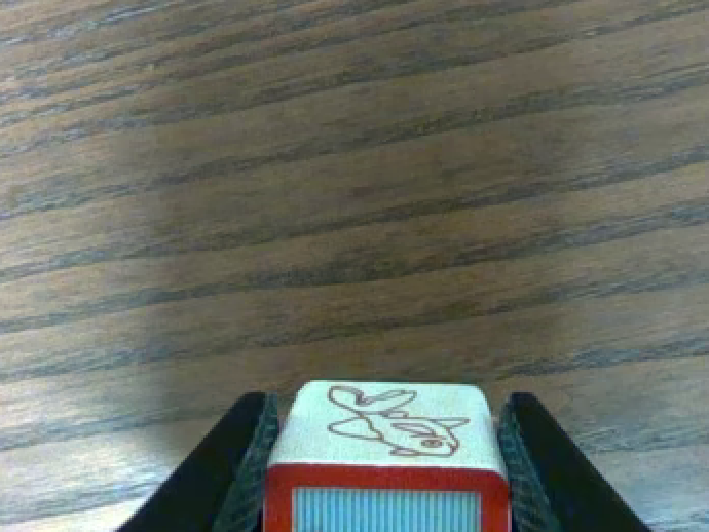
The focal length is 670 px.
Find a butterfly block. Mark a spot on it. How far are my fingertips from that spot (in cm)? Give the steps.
Where the fingertips would meet: at (374, 430), depth ~ 9.5 cm
Butterfly block: at (387, 477), depth ~ 7.6 cm
Forward = object depth - fingertip depth = 7.6 - 9.5 = -1.9 cm
Right of the fingertips ~ 0.2 cm
Down from the fingertips ~ -0.1 cm
Total distance = sqrt(forward**2 + right**2 + down**2) = sqrt((-1.9)**2 + 0.2**2 + (-0.1)**2) = 1.9 cm
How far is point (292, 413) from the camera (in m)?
0.09
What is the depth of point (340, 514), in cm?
7.6
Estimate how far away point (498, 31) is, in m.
0.11
